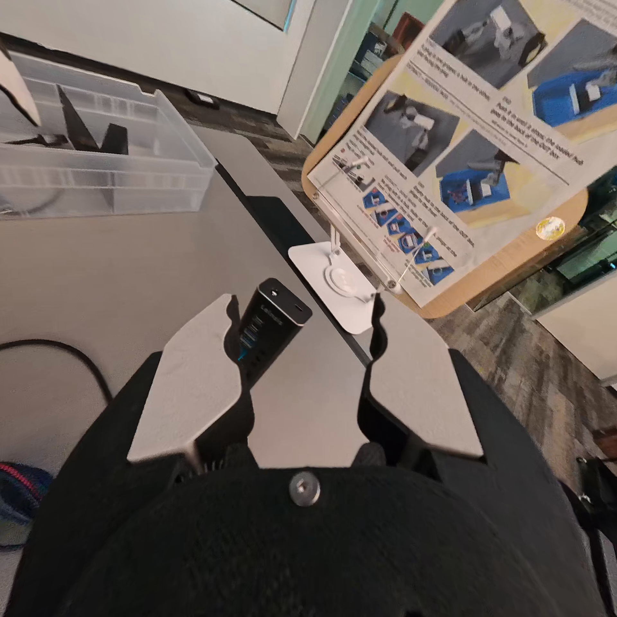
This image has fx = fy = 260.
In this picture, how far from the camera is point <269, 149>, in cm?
It's 259 cm away.
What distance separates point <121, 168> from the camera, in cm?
About 33 cm.
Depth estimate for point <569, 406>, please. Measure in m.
I'd estimate 2.24 m.
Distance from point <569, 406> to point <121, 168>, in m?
The distance is about 3.31 m.
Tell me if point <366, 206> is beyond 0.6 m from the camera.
no
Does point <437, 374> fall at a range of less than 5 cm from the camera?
no
